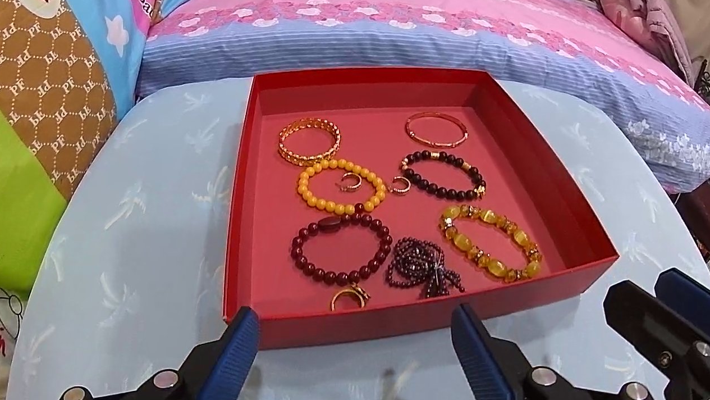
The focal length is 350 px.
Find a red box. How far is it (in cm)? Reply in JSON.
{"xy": [531, 188], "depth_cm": 27.3}
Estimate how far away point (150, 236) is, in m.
0.240
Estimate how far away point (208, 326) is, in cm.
19.9
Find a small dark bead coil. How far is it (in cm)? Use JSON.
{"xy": [416, 261], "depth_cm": 22.4}
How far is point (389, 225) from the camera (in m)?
0.253
